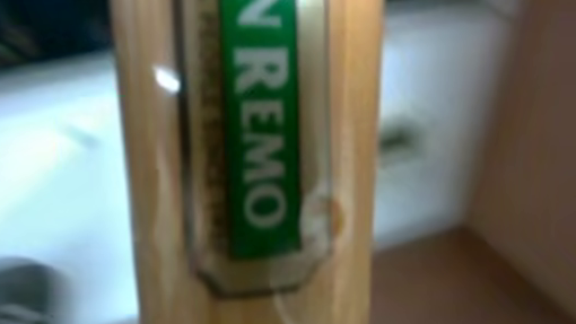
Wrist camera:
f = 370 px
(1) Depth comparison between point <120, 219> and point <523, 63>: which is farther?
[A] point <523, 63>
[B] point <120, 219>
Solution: [A] point <523, 63>
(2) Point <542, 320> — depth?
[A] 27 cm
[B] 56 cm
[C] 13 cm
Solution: [B] 56 cm
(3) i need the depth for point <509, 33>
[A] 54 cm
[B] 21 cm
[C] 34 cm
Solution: [A] 54 cm
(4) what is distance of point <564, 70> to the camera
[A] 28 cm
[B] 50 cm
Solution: [B] 50 cm
